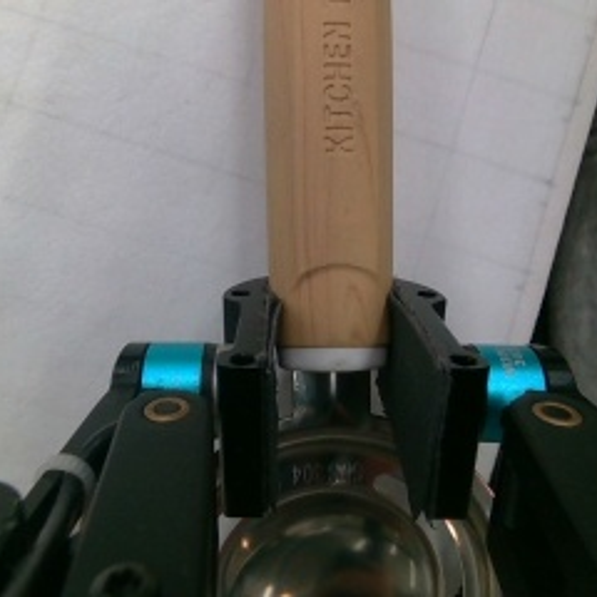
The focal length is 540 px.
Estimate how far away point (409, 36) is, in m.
0.12
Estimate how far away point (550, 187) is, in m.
0.12
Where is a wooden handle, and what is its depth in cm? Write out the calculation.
Position in the image: (329, 55)
Opposite edges: (267, 174), (391, 174)
Apparent span = 391 - 267 = 124 px
Actual span ≈ 2.1 cm
Depth = focal length · actual span / apparent span = 540 · 2.1 / 124 = 9.1 cm
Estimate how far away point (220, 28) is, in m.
0.12
